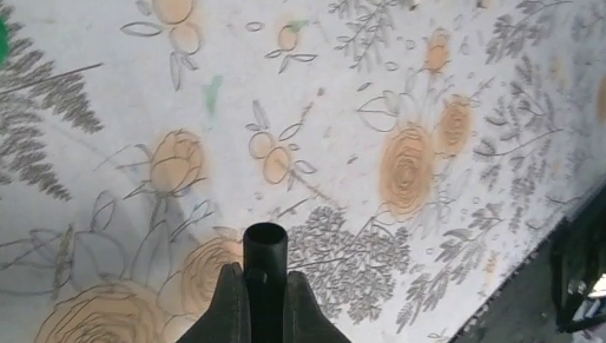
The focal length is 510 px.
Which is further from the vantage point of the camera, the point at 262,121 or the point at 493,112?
the point at 493,112

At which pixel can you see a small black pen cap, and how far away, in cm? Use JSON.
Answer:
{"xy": [264, 251], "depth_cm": 12.1}

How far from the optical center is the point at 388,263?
0.740 feet

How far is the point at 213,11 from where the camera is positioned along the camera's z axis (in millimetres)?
150

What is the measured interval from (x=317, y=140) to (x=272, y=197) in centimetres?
2.8

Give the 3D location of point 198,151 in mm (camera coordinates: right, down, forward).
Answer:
(-31, -6, 151)

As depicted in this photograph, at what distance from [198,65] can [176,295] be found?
0.225 ft

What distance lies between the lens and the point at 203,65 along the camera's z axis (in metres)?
0.149

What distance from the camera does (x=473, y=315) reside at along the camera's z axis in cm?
29.3

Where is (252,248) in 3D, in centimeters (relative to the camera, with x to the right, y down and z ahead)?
(-1.2, 1.9, 12.2)

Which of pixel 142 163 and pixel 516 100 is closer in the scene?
pixel 142 163

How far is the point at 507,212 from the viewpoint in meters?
0.305

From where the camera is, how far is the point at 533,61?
305 mm

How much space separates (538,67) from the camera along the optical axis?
0.311 m

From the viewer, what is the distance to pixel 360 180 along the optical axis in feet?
0.673

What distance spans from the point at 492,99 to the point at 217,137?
176mm

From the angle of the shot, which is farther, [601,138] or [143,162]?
[601,138]

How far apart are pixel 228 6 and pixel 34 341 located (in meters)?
0.107
